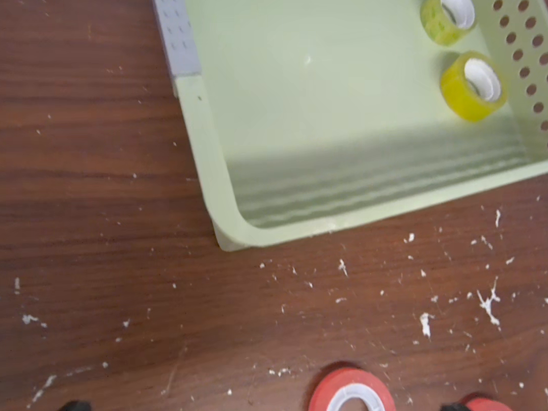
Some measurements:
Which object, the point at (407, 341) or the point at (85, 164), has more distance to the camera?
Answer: point at (407, 341)
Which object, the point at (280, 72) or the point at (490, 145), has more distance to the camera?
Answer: point at (490, 145)
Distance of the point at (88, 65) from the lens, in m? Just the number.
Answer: 0.206
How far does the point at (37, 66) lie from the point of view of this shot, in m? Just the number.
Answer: 0.197
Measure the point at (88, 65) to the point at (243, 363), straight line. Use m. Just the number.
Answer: 0.189
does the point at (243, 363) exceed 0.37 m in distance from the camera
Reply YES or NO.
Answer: NO
